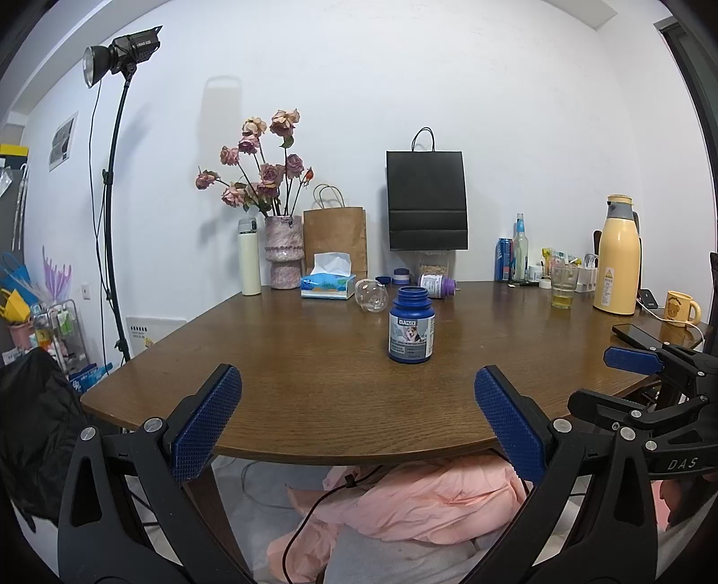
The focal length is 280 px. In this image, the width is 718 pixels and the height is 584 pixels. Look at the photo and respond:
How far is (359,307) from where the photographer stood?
648mm

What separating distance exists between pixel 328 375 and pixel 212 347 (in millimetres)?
219

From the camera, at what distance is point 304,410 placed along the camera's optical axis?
0.266 m

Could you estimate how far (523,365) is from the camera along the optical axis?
0.331 m

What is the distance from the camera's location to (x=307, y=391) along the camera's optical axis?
30.3cm

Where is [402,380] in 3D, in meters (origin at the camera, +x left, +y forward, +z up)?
(-0.056, 0.324, -0.117)

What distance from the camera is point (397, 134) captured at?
0.881m

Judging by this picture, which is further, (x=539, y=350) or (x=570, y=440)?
(x=539, y=350)

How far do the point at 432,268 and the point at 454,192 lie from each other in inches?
10.12

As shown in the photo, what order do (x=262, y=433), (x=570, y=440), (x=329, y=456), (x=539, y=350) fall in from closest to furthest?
1. (x=570, y=440)
2. (x=329, y=456)
3. (x=262, y=433)
4. (x=539, y=350)

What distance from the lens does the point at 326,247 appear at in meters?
0.902

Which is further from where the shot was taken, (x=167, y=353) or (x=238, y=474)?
(x=238, y=474)

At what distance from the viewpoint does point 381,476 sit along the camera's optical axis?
0.286 m

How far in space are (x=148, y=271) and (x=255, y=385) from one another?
1052mm

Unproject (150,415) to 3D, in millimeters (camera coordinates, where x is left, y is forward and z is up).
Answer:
(230, 219, -145)

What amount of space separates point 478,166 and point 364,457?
101.8 centimetres

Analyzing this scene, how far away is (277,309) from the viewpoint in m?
0.647

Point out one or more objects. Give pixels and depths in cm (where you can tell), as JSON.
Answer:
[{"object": "blue open bottle", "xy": [411, 331], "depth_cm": 35.4}, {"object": "brown table", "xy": [314, 382], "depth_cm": 32.3}, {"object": "purple bottle", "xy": [436, 286], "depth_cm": 70.1}, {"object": "tissue box", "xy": [329, 282], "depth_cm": 72.6}, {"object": "clear glass cup", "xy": [371, 295]}]
